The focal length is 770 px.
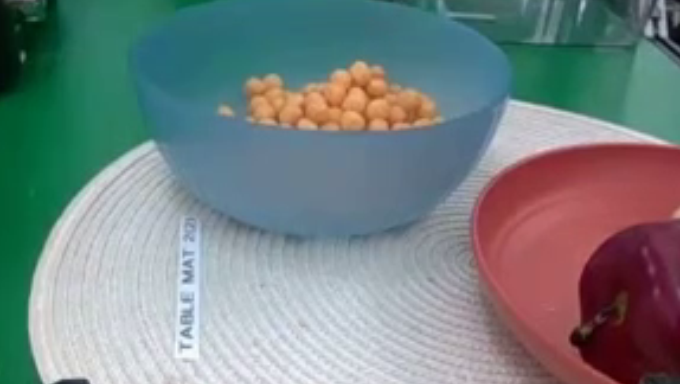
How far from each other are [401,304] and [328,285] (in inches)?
1.23

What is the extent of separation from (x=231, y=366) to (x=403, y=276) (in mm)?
91

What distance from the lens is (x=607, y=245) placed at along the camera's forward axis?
26.9 centimetres

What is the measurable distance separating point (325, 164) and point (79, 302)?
11.1cm

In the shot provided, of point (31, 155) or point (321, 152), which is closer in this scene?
point (321, 152)

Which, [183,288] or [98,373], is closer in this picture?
[98,373]

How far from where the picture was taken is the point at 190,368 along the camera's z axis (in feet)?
0.884

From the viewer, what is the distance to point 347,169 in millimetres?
299

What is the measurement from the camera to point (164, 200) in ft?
1.195

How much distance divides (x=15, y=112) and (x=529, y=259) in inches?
11.90

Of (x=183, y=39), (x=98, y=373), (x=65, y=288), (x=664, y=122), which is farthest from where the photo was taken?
(x=664, y=122)

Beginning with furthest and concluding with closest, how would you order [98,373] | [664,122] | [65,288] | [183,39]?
1. [664,122]
2. [183,39]
3. [65,288]
4. [98,373]

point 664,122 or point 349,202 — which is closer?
point 349,202

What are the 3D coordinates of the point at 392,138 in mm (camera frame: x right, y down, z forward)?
(19, -19, 293)

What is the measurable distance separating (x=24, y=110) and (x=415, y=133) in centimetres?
26.3

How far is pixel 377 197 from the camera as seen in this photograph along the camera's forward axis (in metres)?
0.316

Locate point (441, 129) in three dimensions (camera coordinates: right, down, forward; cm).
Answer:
(3.8, -2.3, 30.2)

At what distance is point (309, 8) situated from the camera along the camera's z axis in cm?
43.4

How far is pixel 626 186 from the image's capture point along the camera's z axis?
374 millimetres

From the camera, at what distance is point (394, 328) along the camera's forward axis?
298 millimetres

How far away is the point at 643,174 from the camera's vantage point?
0.376 meters

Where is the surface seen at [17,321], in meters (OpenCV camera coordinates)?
(-0.126, 0.050, 0.288)

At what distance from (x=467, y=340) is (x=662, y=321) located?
8.1cm
